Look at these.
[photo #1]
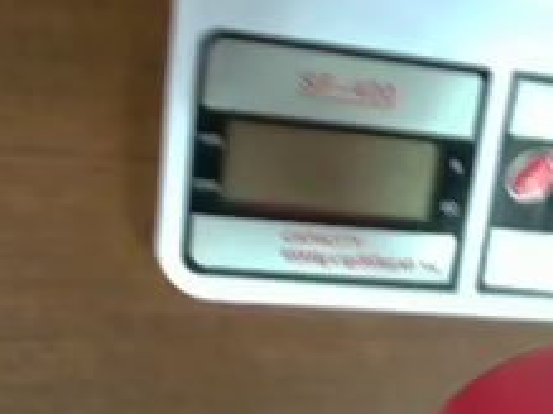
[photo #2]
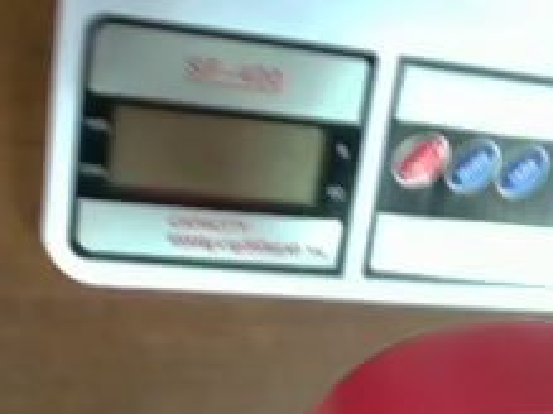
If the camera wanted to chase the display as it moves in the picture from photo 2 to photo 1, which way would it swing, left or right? right
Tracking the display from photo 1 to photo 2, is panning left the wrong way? no
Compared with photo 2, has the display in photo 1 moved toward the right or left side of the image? right
